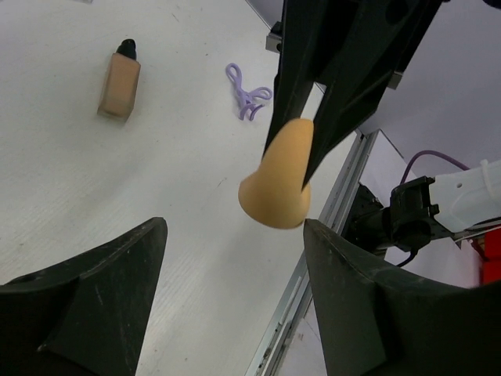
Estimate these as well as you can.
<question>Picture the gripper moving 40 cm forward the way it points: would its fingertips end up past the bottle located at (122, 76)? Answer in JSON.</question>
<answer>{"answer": true}</answer>
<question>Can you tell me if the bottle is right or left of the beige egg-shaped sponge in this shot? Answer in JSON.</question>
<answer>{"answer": "left"}</answer>
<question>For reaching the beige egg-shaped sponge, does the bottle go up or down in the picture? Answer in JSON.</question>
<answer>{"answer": "down"}</answer>
